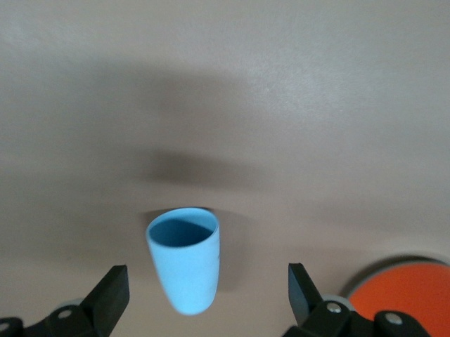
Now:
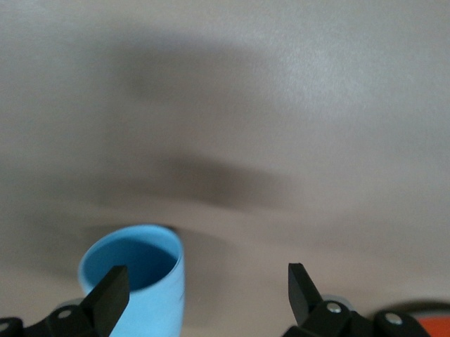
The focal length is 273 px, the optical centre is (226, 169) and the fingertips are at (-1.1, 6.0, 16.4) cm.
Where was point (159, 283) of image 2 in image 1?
[202, 242]
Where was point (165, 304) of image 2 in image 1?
[207, 258]
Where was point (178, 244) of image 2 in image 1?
[214, 220]
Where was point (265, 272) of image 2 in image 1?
[278, 241]
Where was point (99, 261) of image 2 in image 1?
[159, 232]
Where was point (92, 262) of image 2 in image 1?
[154, 233]
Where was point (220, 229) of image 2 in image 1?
[242, 209]
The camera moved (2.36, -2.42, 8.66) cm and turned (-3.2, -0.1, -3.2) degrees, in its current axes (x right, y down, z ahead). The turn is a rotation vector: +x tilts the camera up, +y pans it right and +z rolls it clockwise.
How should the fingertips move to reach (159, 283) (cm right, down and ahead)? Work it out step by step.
Match in image 1: (202, 242)
Lens distortion: small
With the camera's turn undone = (202, 242) rotated by (3.2, 0.1, 3.2) degrees = (199, 224)
Shift in y = 224 - 283 = -59 px
Pixels from centre = 224 - 169 = 55 px
Depth = (focal length * move down - pixels from centre * move ahead) / shift = (273 * (-2.42) - 55 * 8.66) / (-59) = (-660.66 - 476.3) / (-59) = -1136.96 / (-59) = 19.3 cm
Right of the camera: about -4.8 cm
Down from the camera: about 8.2 cm
Offset = (right, down, depth) - fingertips = (-4.8, 8.2, 19.3) - (-1.1, 6.0, 16.4) = (-3.7, 2.2, 2.9) cm
Between the fingers? no
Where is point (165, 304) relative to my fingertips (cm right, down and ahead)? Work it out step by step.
Match in image 1: (207, 258)
Lens distortion: small
With the camera's turn undone = (207, 258) rotated by (3.2, 0.1, 3.2) degrees = (203, 240)
Shift in y = 240 - 304 = -64 px
Pixels from centre = 240 - 169 = 71 px
Depth = (focal length * move down - pixels from centre * move ahead) / shift = (273 * (-2.42) - 71 * 8.66) / (-64) = (-660.66 - 614.86) / (-64) = -1275.52 / (-64) = 19.9 cm
Right of the camera = (x - centre x) * depth / focal length = (165 - 226) * 19.9 / 273 = -4.4 cm
Down from the camera = (y - centre y) * depth / focal length = (304 - 169) * 19.9 / 273 = 9.8 cm
Offset = (right, down, depth) - fingertips = (-4.4, 9.8, 19.9) - (-1.1, 6.0, 16.4) = (-3.3, 3.8, 3.5) cm
Between the fingers? no
